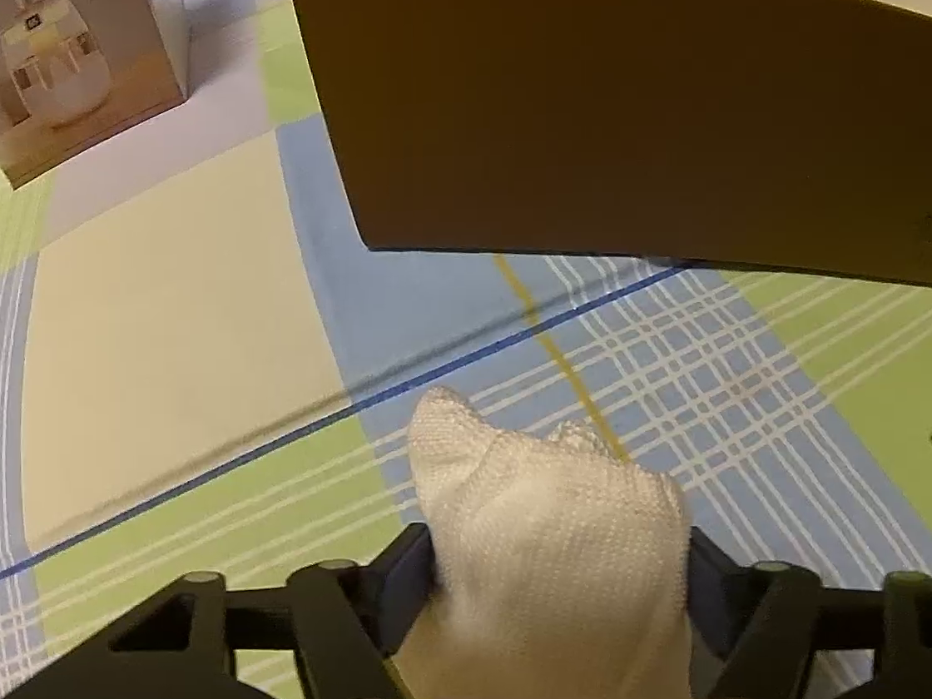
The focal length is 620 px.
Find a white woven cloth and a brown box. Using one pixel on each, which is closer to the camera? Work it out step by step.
White woven cloth: pixel (561, 544), depth ≈ 12.2 cm
Brown box: pixel (815, 67), depth ≈ 14.9 cm
Depths: 12.2 < 14.9
Closer: white woven cloth
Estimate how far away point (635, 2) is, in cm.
13.8
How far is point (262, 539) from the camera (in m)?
0.174
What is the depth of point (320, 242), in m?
0.233
